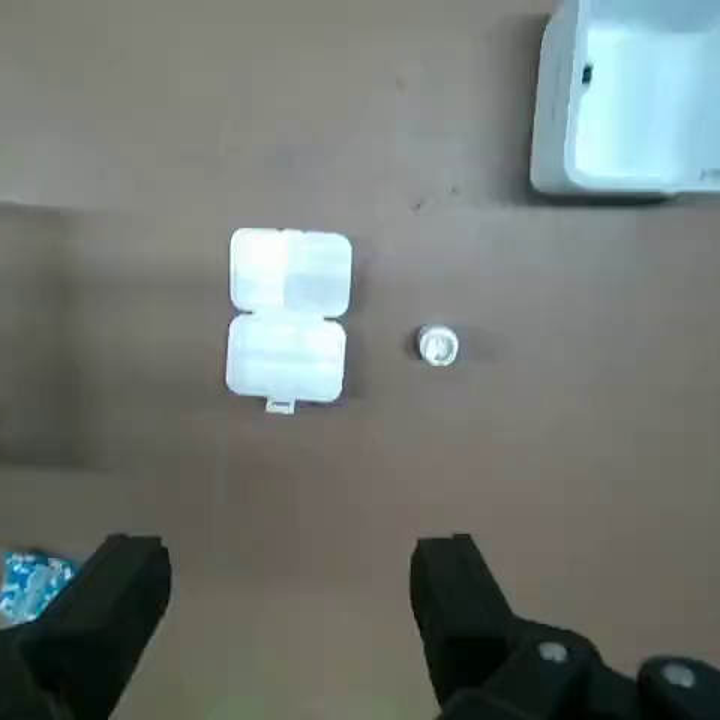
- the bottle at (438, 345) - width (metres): 0.038
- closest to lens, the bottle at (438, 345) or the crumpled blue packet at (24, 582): bottle
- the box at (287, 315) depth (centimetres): 53.9
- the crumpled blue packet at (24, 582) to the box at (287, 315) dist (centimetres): 40.4
